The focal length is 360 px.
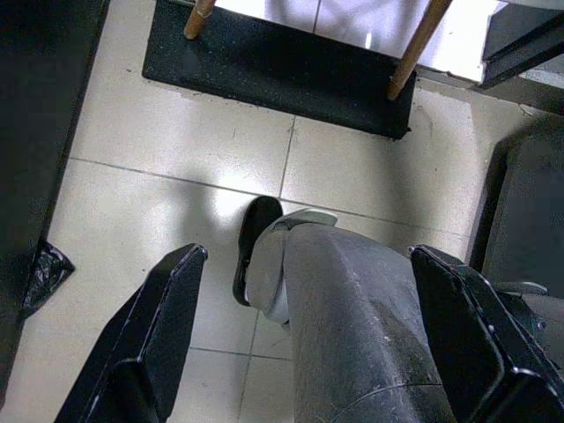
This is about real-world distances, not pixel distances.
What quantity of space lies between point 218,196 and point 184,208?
5.9 centimetres

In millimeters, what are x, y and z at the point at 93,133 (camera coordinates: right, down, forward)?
(-305, -124, 574)

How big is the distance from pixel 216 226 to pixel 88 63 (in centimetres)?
32.0

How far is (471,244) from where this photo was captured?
2.293 ft

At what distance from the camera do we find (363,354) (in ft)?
0.364

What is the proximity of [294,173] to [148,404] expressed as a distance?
22.38 inches

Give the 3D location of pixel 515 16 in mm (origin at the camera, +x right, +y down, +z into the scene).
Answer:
(366, -309, 573)

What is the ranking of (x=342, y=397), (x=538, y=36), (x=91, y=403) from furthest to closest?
(x=538, y=36)
(x=342, y=397)
(x=91, y=403)

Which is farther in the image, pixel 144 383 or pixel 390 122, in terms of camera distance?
pixel 390 122

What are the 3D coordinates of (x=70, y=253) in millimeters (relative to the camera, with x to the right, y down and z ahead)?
(-344, 68, 576)

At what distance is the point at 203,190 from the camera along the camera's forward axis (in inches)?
23.91

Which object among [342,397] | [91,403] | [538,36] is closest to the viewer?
[91,403]

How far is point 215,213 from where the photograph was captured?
2.010 feet

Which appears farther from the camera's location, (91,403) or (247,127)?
(247,127)

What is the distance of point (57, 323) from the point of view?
576 mm

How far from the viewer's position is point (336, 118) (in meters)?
0.622

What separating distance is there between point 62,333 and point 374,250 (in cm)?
59.0

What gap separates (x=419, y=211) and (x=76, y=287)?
0.607 metres

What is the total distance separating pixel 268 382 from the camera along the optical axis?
0.643 metres

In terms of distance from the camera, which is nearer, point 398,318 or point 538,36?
point 398,318

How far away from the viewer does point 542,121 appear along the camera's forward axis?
707 mm

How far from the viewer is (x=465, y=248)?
69.7cm

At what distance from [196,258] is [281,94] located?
0.537 metres
